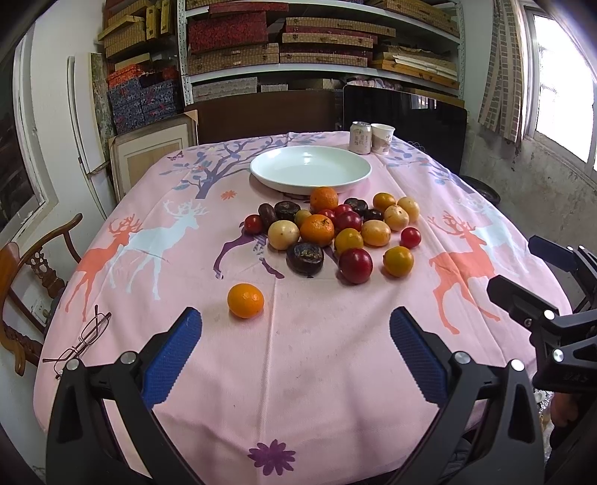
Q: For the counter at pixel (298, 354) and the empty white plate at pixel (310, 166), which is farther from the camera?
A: The empty white plate
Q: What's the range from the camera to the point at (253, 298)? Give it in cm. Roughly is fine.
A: 22 cm
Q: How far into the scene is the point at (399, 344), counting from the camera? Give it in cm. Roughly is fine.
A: 10 cm
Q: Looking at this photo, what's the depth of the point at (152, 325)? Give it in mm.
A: 207 mm
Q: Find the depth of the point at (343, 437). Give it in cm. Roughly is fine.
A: 13 cm
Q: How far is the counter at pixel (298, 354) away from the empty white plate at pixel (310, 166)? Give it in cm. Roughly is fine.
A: 43 cm
